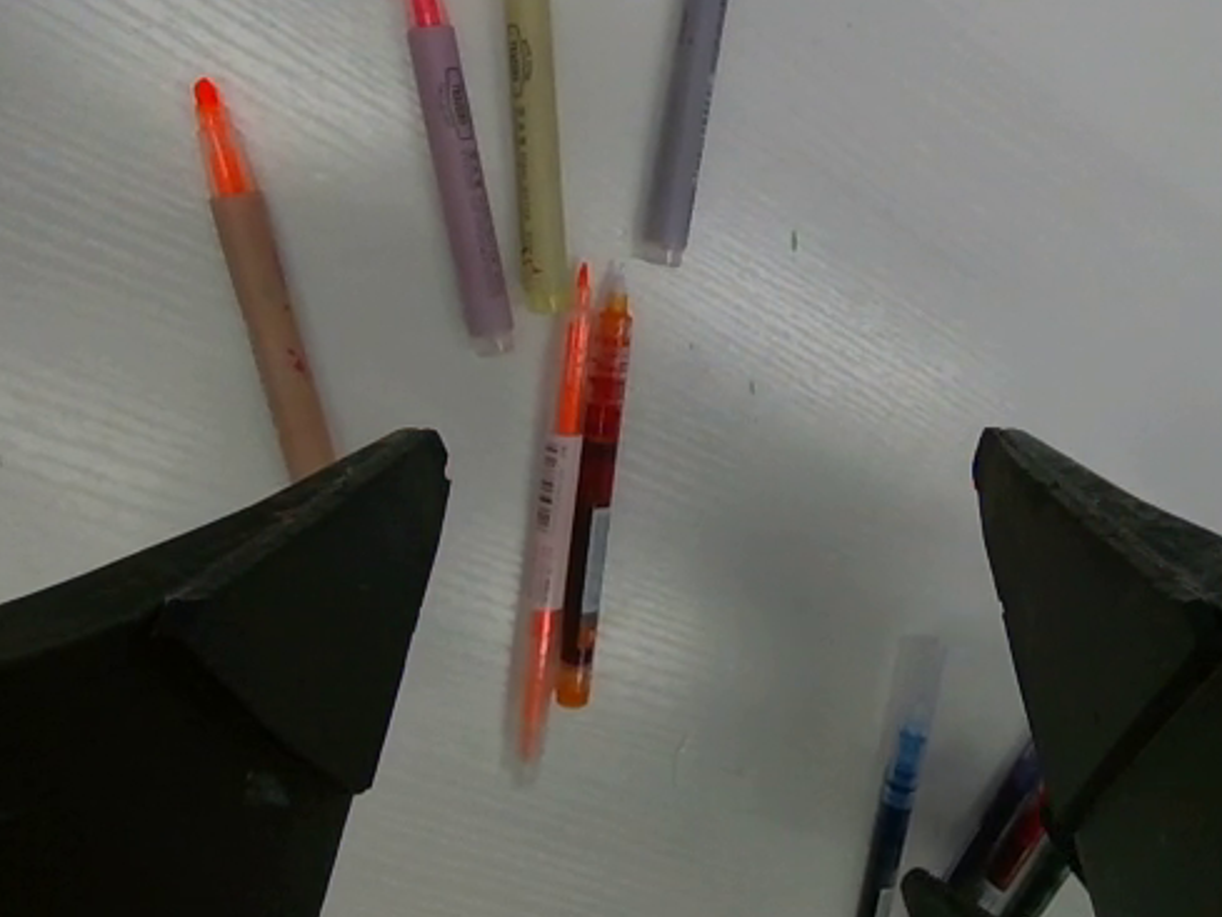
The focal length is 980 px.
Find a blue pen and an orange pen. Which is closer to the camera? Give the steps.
Blue pen: pixel (920, 665), depth ≈ 31.7 cm
Orange pen: pixel (558, 475), depth ≈ 25.9 cm
Comparison: 25.9 < 31.7
Closer: orange pen
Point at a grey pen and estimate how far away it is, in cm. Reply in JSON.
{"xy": [665, 238], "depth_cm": 25.5}
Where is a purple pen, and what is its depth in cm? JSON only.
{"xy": [431, 38], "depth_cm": 22.8}
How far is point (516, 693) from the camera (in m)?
0.269
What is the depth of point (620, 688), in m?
0.280
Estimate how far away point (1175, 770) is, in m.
0.081
